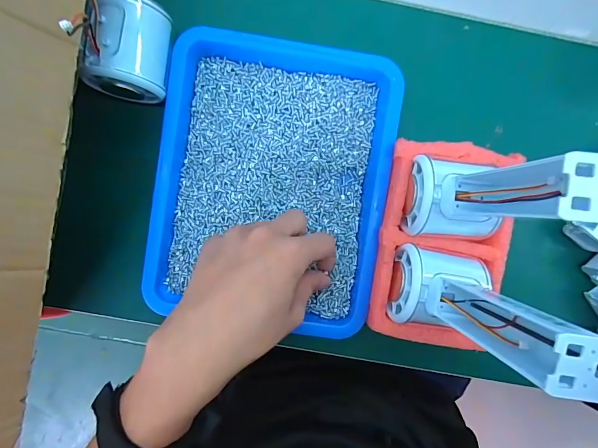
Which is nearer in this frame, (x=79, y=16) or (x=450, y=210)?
(x=79, y=16)

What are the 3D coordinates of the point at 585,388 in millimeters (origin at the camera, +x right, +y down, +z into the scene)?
(111, 64, 139)

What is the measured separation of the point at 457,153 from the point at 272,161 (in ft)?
0.449

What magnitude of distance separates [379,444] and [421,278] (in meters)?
0.190

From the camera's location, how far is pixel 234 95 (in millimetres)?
275

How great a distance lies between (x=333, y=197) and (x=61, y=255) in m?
0.218

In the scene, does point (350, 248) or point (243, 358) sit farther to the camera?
point (350, 248)

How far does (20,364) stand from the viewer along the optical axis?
0.185m

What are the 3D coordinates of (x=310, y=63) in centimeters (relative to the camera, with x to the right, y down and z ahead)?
(0.9, -12.5, 27.3)

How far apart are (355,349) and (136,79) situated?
256 millimetres

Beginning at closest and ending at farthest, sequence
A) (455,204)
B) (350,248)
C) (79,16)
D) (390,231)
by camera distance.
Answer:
1. (79,16)
2. (455,204)
3. (390,231)
4. (350,248)

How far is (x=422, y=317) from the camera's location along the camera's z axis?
23.4 centimetres

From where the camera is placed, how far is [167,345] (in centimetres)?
19.8

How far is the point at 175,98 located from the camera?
25.6 centimetres

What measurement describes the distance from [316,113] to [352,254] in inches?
4.59

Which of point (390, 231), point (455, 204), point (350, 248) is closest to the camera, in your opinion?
point (455, 204)

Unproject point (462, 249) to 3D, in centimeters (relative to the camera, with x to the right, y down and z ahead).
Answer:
(11.8, 1.9, 25.8)

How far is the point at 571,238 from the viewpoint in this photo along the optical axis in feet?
0.999

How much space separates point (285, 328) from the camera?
216 mm

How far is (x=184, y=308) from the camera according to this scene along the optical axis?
20.7 cm

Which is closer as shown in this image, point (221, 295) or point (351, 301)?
point (221, 295)

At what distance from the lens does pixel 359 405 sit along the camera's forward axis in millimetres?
341

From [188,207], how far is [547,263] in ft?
1.024
